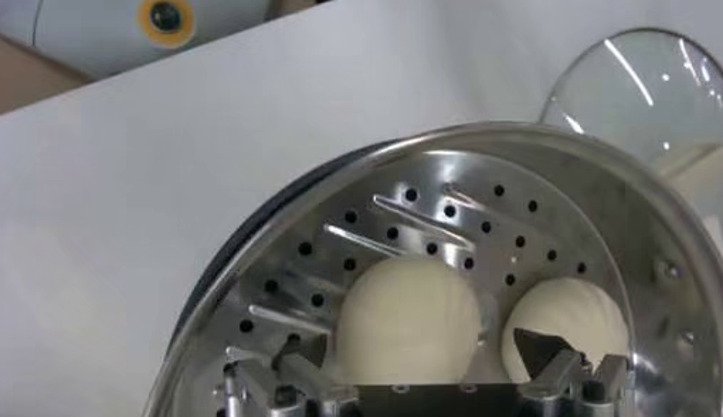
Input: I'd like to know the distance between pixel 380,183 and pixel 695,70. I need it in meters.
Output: around 0.444 meters
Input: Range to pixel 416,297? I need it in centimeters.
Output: around 23.5 centimeters
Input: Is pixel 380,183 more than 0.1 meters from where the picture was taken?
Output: yes
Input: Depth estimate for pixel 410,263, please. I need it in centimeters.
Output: around 24.8 centimeters
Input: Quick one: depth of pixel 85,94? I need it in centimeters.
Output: around 35.7 centimeters
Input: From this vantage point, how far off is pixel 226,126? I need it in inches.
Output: around 14.9 inches
